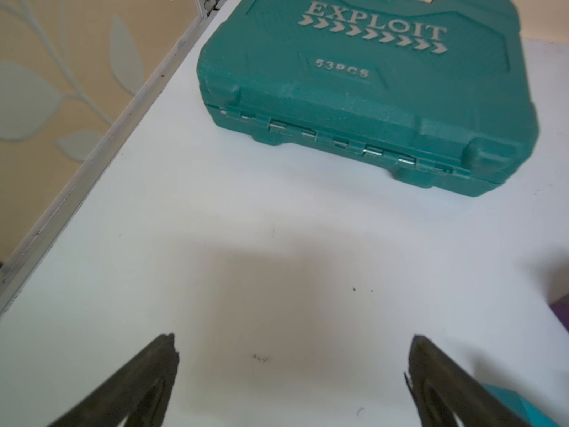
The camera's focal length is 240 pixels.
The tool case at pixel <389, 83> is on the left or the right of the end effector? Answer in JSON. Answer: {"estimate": "right"}
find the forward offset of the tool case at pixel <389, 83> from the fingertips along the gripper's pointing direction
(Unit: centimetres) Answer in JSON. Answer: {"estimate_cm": 12.4}
